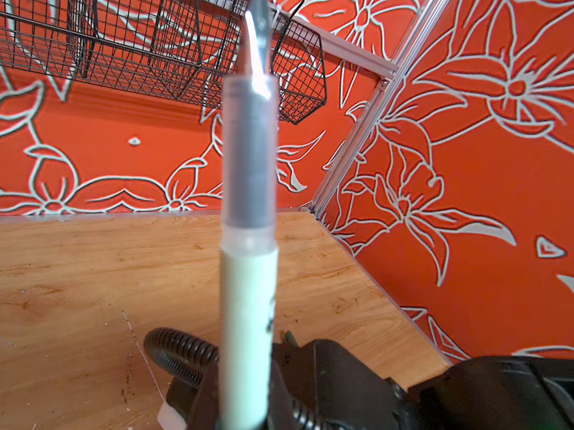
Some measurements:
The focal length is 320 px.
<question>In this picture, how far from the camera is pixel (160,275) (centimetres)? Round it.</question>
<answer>Looks like 50 centimetres.</answer>
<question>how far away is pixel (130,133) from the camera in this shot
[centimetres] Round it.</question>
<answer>That's 51 centimetres.</answer>
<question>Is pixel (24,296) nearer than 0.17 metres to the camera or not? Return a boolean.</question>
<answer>false</answer>
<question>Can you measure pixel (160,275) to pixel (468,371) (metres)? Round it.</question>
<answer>~0.43 metres</answer>
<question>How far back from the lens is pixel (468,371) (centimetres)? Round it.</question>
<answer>The camera is 19 centimetres from pixel (468,371).</answer>
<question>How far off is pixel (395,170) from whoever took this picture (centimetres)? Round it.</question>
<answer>Roughly 84 centimetres.</answer>
